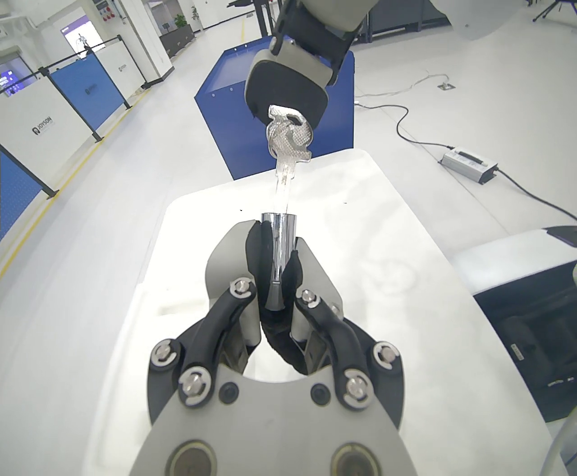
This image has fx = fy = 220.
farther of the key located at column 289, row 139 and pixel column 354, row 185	pixel column 354, row 185
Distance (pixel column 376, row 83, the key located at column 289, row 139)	2877 millimetres
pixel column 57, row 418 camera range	915 millimetres
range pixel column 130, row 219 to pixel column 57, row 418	1357 millimetres
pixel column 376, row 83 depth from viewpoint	2223 millimetres
